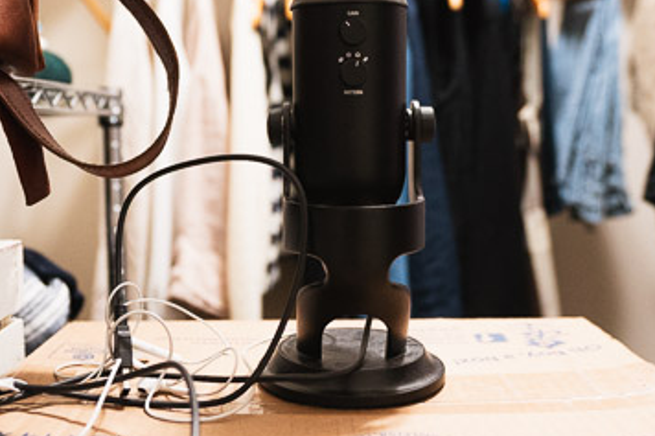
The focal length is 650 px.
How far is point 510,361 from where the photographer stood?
54 cm

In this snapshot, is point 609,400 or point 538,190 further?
point 538,190

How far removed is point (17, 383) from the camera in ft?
1.45

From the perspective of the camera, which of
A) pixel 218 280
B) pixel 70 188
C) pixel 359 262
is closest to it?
pixel 359 262

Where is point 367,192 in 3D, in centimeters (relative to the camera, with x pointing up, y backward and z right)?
(2, -45, 3)

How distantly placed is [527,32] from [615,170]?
293mm

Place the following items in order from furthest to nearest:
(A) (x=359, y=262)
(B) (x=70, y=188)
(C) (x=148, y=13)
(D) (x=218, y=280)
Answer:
(B) (x=70, y=188)
(D) (x=218, y=280)
(C) (x=148, y=13)
(A) (x=359, y=262)

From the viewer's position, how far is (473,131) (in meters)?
1.09

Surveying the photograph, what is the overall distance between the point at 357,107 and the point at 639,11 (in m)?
0.99

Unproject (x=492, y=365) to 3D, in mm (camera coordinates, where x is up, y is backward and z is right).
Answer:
(-118, -529, 133)

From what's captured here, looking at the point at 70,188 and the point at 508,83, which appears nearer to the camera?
the point at 508,83

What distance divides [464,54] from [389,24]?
67 centimetres

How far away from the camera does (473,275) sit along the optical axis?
1.11 meters

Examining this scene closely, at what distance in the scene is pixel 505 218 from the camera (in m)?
1.09

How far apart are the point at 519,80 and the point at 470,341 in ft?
2.28

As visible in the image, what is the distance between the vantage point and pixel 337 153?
44 centimetres

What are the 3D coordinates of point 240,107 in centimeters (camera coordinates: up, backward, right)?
(18, -104, -14)

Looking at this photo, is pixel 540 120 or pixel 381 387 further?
pixel 540 120

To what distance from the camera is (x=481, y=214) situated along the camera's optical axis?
1.09 m

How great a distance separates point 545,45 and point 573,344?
72cm

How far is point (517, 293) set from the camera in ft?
3.64

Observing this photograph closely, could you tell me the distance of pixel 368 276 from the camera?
446mm

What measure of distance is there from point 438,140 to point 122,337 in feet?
2.33
